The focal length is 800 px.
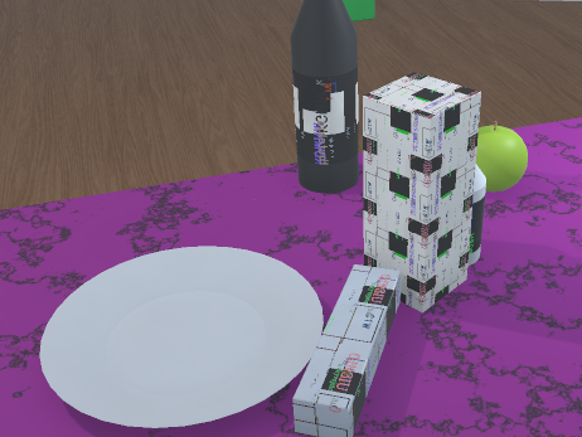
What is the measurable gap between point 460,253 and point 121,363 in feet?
1.107

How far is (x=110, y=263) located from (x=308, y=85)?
0.968 ft

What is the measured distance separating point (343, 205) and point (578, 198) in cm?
27.7

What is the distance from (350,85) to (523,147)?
213mm

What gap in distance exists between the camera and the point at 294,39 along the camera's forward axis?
2.945 ft

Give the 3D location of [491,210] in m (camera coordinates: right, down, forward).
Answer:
(0.232, -0.009, 0.922)

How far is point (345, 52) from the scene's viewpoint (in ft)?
2.924

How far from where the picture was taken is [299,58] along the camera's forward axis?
2.956 ft

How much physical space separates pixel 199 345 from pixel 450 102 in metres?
0.315

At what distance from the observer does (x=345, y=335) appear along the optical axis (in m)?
0.691

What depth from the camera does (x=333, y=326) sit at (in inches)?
27.63

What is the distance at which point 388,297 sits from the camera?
732 millimetres

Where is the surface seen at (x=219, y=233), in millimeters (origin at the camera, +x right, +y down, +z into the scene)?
(-80, 17, 913)

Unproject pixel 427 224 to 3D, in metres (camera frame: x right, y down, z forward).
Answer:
(0.123, 0.006, 0.719)

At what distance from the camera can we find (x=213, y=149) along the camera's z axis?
254.1 cm

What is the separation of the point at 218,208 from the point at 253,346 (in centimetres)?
26.4

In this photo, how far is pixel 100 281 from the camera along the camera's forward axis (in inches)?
31.94

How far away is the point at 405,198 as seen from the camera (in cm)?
72.4
